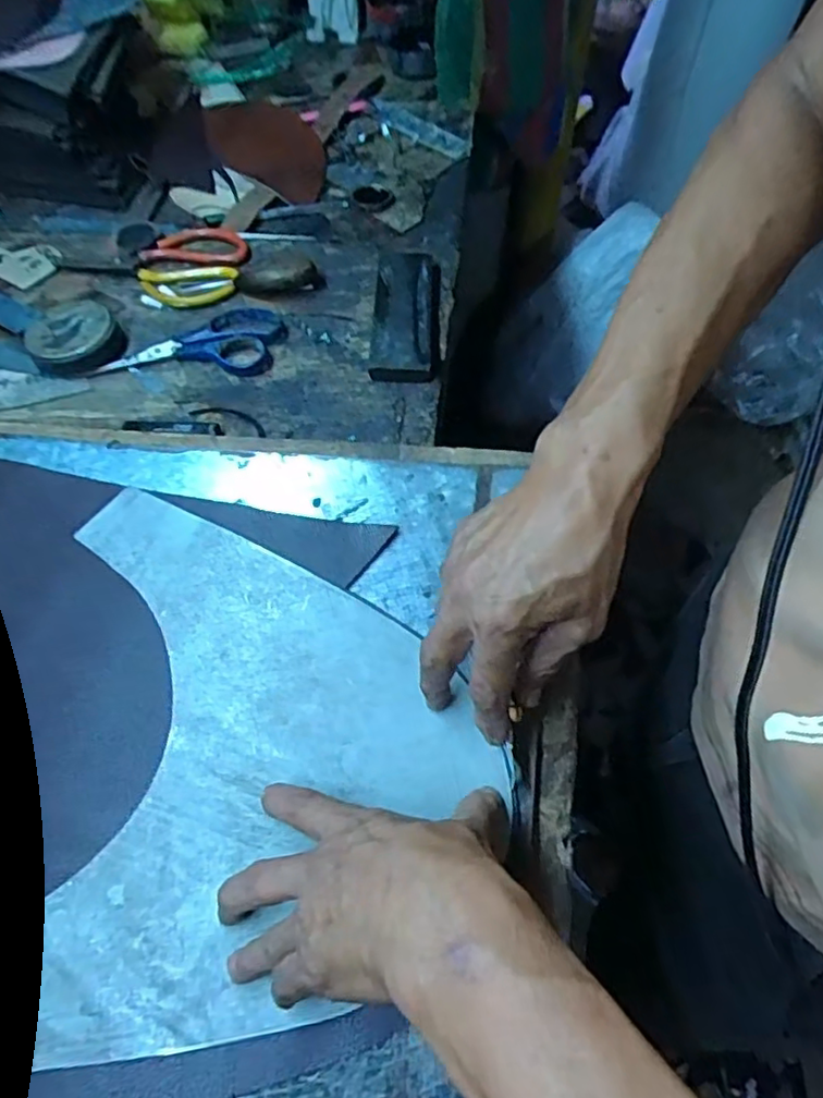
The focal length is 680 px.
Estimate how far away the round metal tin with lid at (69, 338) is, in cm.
60.4
